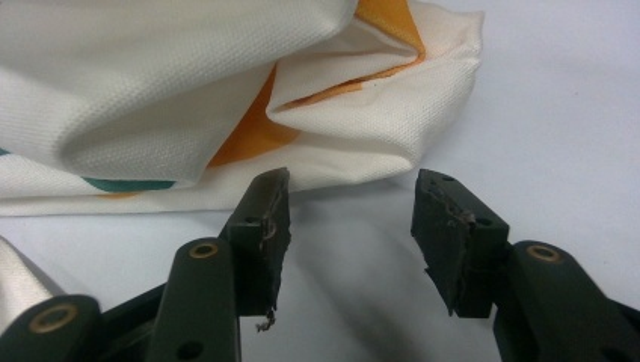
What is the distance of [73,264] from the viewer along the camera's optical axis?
4.76 inches

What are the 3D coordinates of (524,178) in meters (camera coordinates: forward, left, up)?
(0.130, -0.082, 0.001)

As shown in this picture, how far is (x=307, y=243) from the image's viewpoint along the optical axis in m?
0.121

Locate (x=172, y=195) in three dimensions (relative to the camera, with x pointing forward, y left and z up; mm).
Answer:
(122, 55, -5)

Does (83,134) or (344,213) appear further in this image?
(344,213)

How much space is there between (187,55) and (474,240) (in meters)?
0.073

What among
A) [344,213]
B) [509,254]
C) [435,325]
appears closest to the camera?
[509,254]

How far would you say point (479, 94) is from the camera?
0.156 meters

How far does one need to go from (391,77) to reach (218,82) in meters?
0.058

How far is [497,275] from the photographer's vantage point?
0.228 ft

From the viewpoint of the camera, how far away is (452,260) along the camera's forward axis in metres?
0.074

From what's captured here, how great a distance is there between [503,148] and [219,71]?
0.120m

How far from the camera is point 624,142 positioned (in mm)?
136

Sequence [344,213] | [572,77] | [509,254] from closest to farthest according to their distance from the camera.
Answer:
1. [509,254]
2. [344,213]
3. [572,77]

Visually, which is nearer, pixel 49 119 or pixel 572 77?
pixel 49 119

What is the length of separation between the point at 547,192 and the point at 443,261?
77 mm

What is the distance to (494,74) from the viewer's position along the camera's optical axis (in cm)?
16.2

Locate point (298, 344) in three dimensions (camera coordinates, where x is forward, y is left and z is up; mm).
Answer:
(103, 7, -52)

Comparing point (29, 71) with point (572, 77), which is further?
point (572, 77)

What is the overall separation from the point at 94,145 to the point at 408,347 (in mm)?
102

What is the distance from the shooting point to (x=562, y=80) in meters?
0.158

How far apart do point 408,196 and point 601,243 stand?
0.223ft

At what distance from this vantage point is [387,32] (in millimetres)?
107
